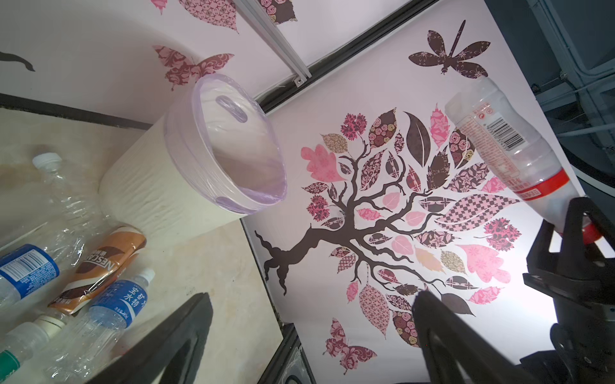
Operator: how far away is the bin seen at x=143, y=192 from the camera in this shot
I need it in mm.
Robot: 376
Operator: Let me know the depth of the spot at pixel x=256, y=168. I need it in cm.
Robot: 56.6
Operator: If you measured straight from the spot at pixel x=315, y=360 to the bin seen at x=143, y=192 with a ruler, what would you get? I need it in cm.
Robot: 78.3
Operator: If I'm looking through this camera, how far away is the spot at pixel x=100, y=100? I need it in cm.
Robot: 49.1
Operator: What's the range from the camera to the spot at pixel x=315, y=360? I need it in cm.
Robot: 78.3
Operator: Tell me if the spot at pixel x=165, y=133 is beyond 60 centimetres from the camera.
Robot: No.
